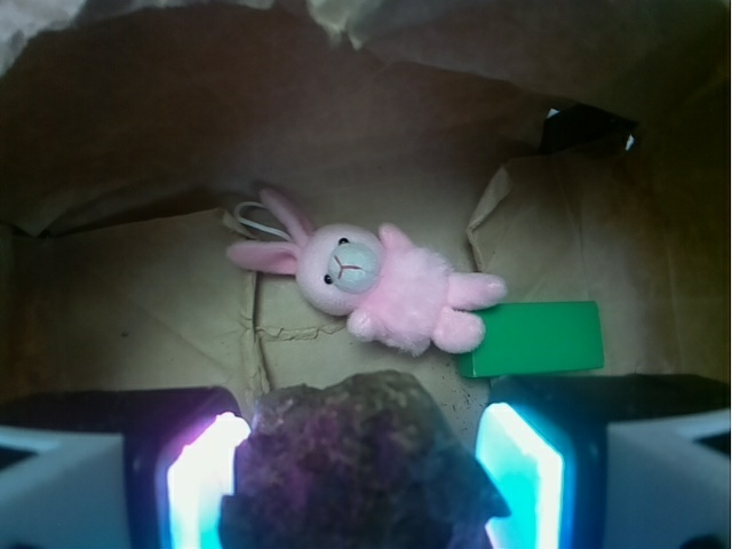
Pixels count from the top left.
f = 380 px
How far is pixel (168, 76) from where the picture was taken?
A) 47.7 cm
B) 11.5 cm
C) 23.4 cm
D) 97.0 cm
B)
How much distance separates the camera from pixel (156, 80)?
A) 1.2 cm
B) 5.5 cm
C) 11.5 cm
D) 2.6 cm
C)
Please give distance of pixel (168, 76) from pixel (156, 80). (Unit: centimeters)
0.4 cm
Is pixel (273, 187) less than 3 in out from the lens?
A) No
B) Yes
A)
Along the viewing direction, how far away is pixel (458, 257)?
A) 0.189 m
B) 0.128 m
A)
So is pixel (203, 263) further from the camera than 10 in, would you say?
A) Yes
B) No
B)
